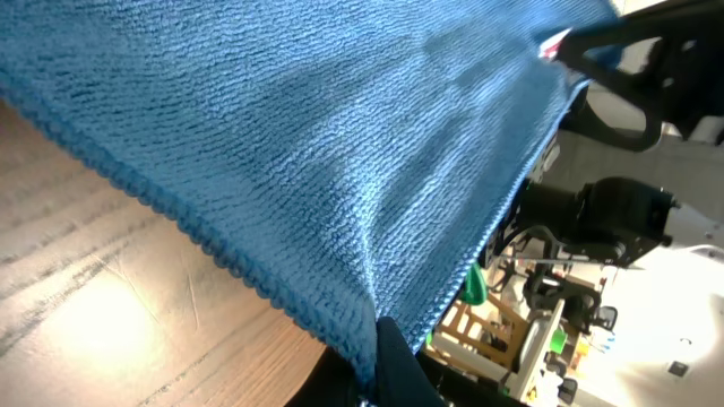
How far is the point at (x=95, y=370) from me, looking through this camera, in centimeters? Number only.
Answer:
13.7
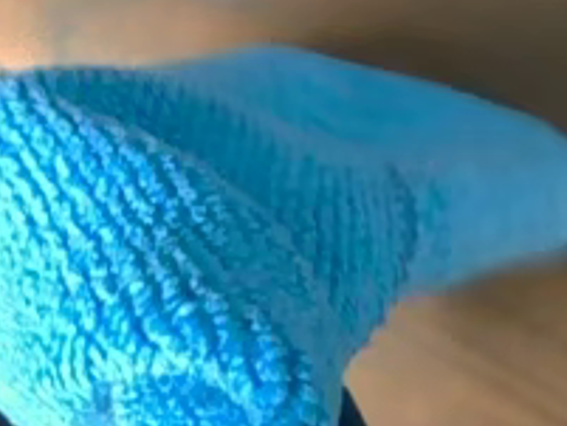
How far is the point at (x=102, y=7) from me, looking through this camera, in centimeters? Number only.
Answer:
36.6
